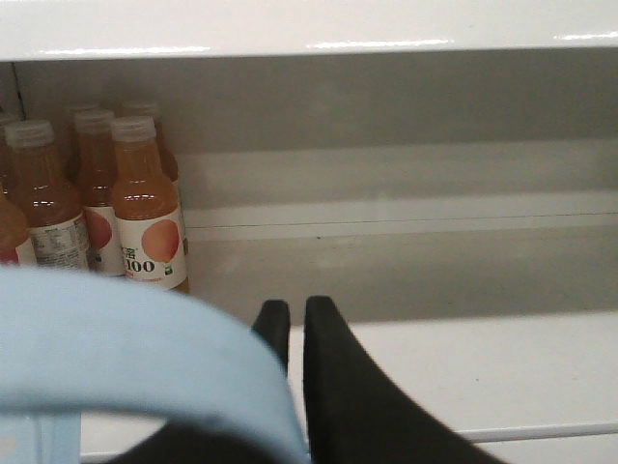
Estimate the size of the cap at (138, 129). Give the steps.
Physical size: about 3.9 cm
Edges: (111, 129), (154, 129)
Size in pixels = 154 - 111 = 43 px
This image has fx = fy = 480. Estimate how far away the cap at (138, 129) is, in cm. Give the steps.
Depth = focal length * physical size / size in pixels = 480 * 3.9 / 43 = 43.5 cm
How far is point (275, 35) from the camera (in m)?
0.210
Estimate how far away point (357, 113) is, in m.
0.602
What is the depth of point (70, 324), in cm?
6.9
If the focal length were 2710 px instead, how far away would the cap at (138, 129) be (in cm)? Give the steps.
Depth = focal length * physical size / size in pixels = 2710 * 3.9 / 43 = 245.8 cm
